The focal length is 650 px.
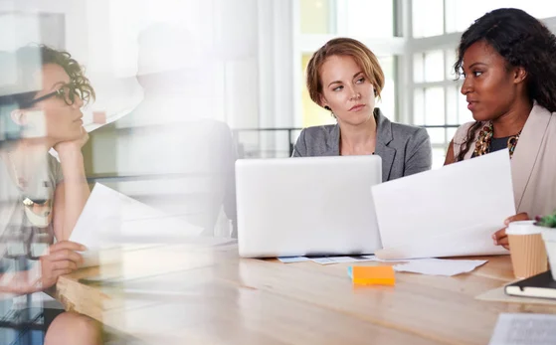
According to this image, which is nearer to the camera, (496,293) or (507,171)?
(496,293)

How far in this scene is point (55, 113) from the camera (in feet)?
7.11

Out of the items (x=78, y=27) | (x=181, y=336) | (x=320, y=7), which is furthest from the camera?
(x=320, y=7)

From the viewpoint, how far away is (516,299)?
1034 millimetres

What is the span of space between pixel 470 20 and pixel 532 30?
4733 mm

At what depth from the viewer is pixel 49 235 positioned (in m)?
2.10

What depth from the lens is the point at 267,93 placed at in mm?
5532

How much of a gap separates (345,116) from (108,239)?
0.86 metres

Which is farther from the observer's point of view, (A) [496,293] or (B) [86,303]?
(B) [86,303]

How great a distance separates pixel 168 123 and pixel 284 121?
2.81m

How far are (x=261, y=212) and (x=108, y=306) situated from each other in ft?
1.29

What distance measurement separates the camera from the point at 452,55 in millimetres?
6591

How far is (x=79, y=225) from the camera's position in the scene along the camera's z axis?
164cm

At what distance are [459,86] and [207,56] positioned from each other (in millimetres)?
3227

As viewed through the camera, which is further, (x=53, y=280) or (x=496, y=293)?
(x=53, y=280)

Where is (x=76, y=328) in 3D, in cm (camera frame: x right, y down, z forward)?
(-60, 47, 195)

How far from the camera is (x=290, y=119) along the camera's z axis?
19.0 feet

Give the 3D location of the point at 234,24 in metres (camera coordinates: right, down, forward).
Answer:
(-0.32, -1.10, 4.81)

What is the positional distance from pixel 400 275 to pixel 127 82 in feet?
5.36

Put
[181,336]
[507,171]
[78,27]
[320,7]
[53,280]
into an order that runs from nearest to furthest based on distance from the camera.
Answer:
[181,336]
[507,171]
[53,280]
[78,27]
[320,7]

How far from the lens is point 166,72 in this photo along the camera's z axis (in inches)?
126

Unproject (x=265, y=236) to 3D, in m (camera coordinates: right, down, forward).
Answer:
(-0.03, 0.15, 1.50)

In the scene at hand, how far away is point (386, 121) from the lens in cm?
218
